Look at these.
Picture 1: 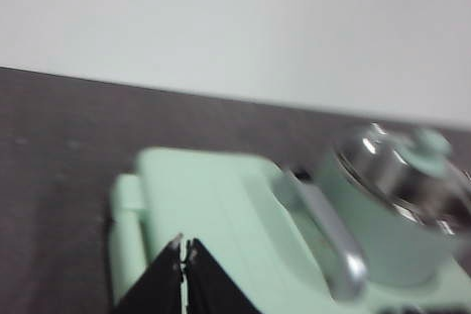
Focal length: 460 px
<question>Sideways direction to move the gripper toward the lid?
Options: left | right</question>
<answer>right</answer>
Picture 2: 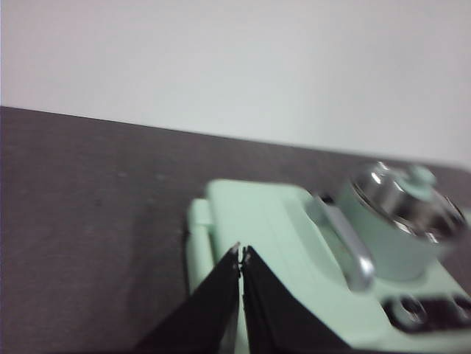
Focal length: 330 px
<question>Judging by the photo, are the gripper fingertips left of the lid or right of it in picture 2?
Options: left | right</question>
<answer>left</answer>
